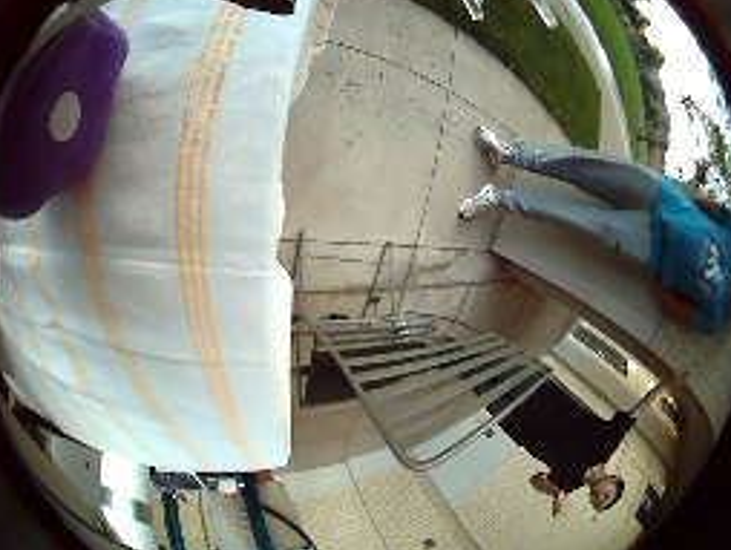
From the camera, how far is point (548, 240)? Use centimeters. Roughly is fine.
102 centimeters
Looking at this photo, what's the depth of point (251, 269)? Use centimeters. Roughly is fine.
10 centimeters
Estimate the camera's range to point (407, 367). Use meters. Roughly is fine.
0.37 meters
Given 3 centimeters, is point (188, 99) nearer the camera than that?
no
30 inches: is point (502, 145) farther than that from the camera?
yes
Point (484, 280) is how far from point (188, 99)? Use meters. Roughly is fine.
1.77 meters
